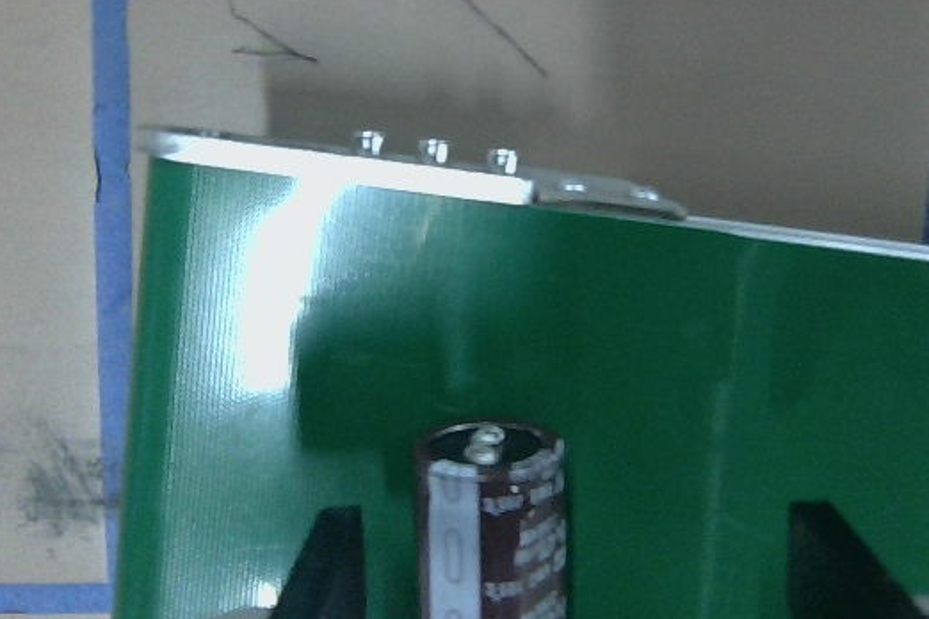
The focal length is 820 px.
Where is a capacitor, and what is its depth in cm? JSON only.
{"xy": [495, 538], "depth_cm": 15.8}
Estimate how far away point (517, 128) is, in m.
0.237
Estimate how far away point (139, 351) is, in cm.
17.5
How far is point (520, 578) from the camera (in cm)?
16.1
